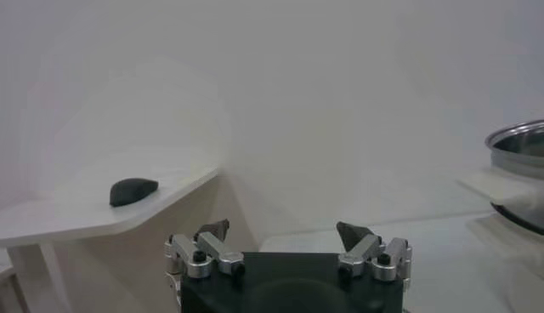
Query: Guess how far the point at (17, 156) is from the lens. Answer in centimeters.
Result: 82.5cm
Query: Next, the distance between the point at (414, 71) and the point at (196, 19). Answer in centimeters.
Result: 49.5cm
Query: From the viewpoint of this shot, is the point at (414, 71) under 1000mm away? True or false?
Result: true
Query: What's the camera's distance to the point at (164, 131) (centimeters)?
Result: 72.0cm
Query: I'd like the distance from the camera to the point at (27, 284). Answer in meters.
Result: 0.731m
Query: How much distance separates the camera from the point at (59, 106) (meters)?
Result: 0.761m
